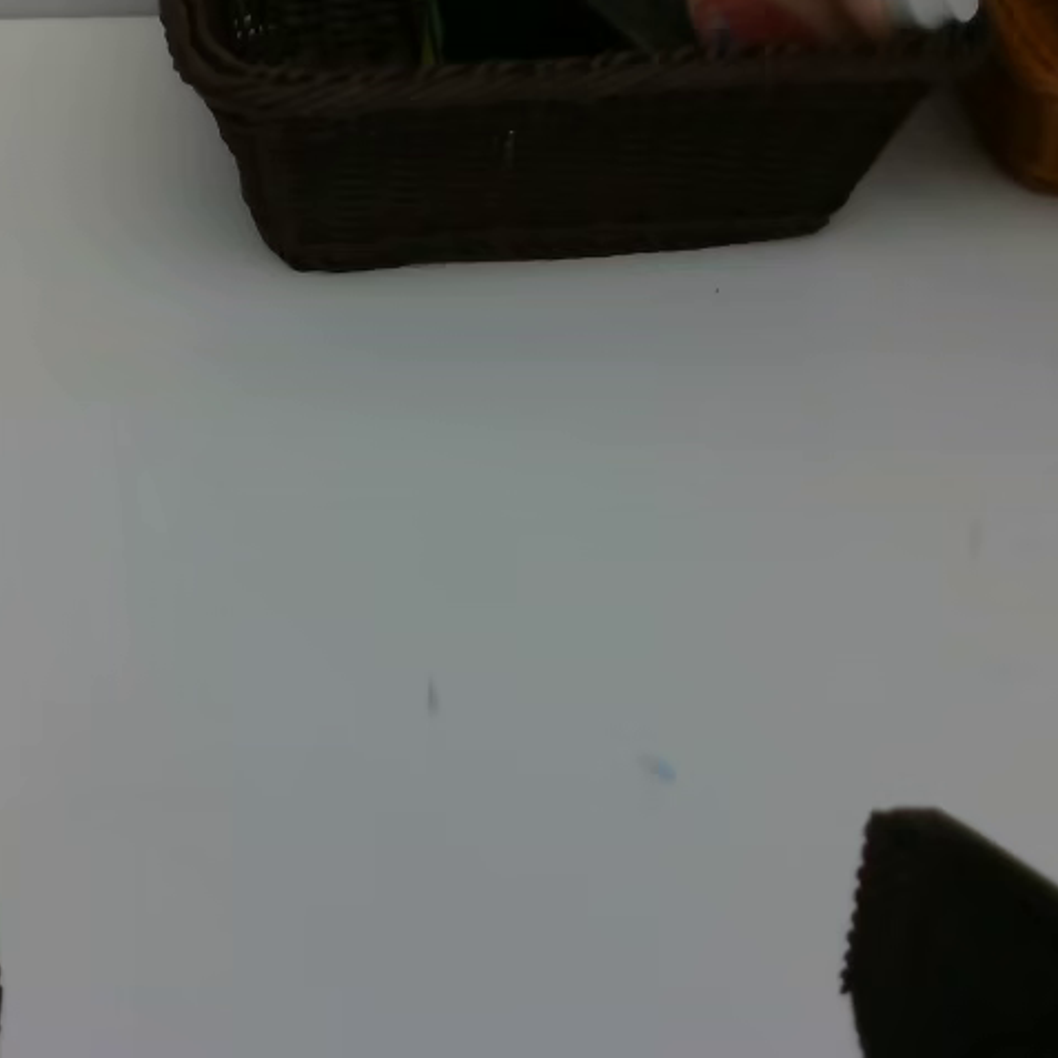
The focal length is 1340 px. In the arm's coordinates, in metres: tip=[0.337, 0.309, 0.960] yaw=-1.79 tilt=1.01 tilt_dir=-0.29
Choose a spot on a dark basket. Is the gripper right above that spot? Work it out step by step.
Dark basket: pixel (553, 160)
Spot straight below the gripper: below the image
Gap right in the image ≈ 0.083 m
Gap up in the image ≈ 0.344 m
Image right, in the arm's axes = (cos(yaw), sin(yaw)) = (cos(-1.79), sin(-1.79)) = (-0.217, -0.976)
Image up, in the arm's axes = (-sin(yaw), cos(yaw)) = (0.976, -0.217)
Move = gap right * image right + gap up * image up = 0.083 * (-0.217, -0.976) + 0.344 * (0.976, -0.217) = (0.318, -0.156) m
Goal = tip + move = (0.337, 0.309) + (0.318, -0.156) = (0.655, 0.153) m
Length of the move = sqrt(0.318^2 + (-0.156)^2) = 0.354 m
Lined up (within 0.02 m)? 0.354 >= 0.02, so no
